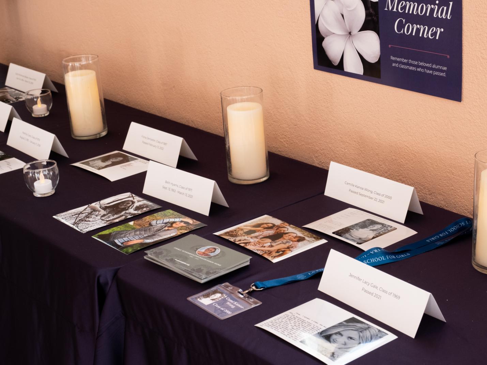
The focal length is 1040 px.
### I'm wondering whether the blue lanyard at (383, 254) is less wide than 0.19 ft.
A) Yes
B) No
A)

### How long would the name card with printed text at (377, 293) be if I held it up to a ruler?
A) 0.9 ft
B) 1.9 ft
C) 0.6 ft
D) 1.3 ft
C)

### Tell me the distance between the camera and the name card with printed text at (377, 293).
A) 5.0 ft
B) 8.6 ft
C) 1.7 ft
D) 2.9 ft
A)

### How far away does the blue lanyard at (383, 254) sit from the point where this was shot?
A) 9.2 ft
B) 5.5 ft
B)

